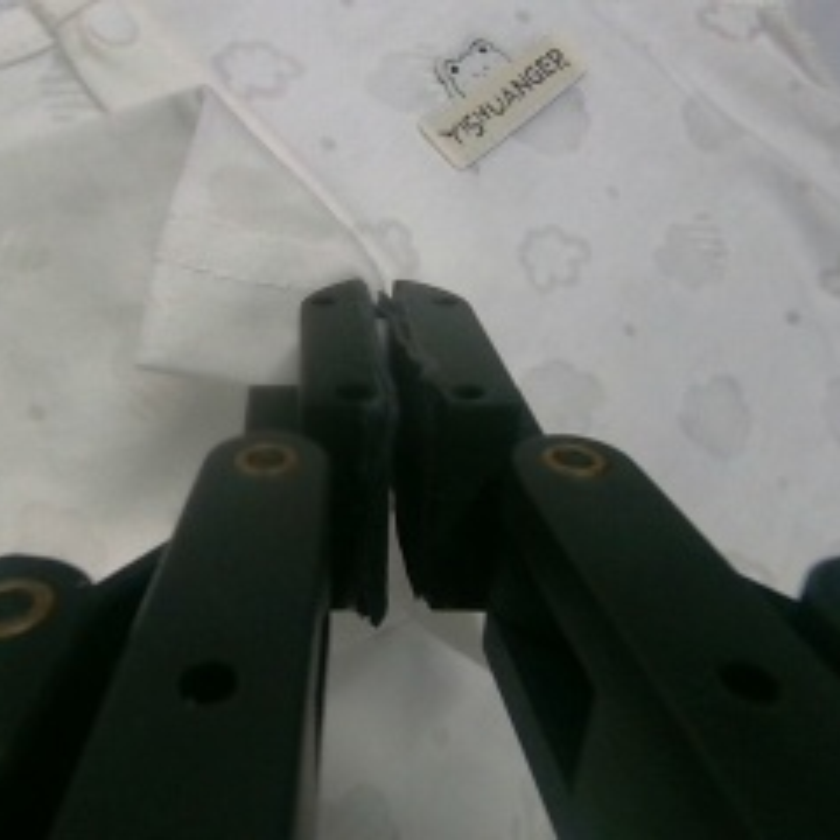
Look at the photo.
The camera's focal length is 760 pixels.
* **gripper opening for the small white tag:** 1.3 centimetres
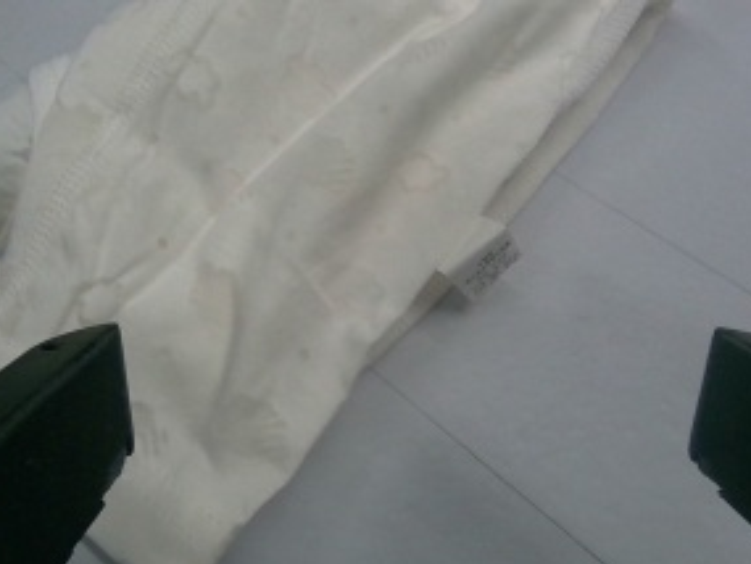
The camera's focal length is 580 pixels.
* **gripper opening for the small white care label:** 2.0 centimetres
